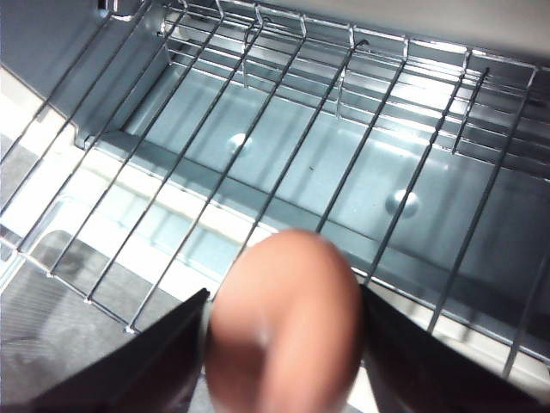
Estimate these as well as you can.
### How far in front of the tool tip does the rack near (x=248, y=135) sit along the gripper's pointing direction, ignoring sideways offset? I need it in meters.
Looks like 0.115 metres.

### Does the hand's line of travel pass the rack near (x=248, y=135) at a distance of 0.02 metres or less? True or false?
False.

### my fingertips and the egg near (x=284, y=331): how far apart? I need it in meters.
Around 0.023 metres to the egg near (x=284, y=331).

